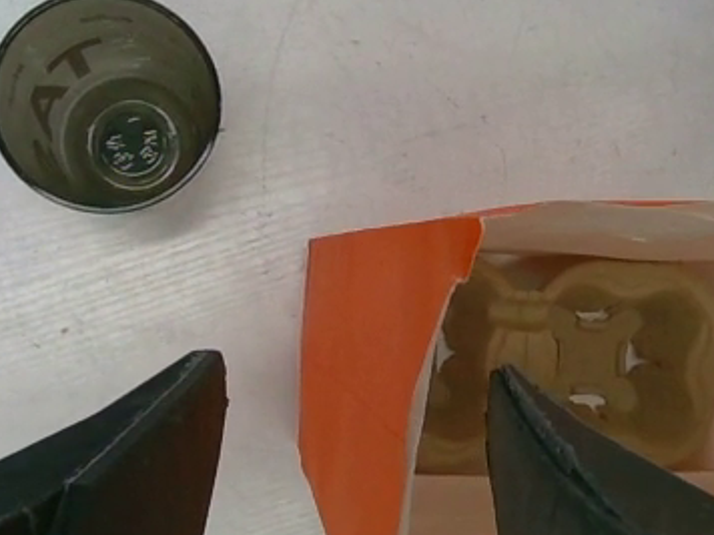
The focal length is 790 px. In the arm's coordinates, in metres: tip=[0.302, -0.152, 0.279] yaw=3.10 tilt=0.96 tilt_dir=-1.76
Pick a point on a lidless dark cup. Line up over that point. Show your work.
Lidless dark cup: at (105, 97)
Where the gripper would land: (272, 346)
Error right in the image ≈ -0.085 m
Error up in the image ≈ 0.124 m
Image right, in the arm's axes = (cos(yaw), sin(yaw)) = (cos(3.10), sin(3.10)) = (-0.999, 0.042)
Image up, in the arm's axes = (-sin(yaw), cos(yaw)) = (-0.042, -0.999)
Move = error right × image right + error up × image up = -0.085 × (-0.999, 0.042) + 0.124 × (-0.042, -0.999) = (0.080, -0.127) m
Target = tip + move = (0.302, -0.152) + (0.080, -0.127) = (0.382, -0.279) m
Length of the move = √(0.080² + (-0.127)²) = 0.150 m
Already lined up (within 0.02 m)? 0.150 ≥ 0.02, so no
